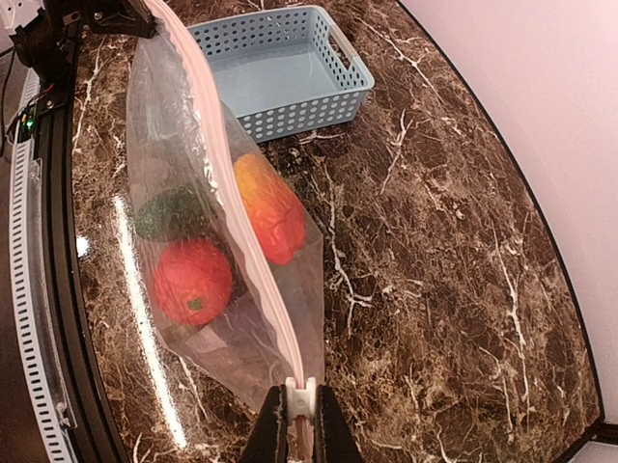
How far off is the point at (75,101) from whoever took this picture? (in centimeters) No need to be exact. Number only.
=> 45
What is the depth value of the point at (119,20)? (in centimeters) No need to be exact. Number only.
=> 17
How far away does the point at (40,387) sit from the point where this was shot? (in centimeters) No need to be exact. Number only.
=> 31
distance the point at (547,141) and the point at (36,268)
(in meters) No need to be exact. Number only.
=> 0.81
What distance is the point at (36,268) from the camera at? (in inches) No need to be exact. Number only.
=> 14
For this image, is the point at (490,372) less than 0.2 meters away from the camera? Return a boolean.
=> False
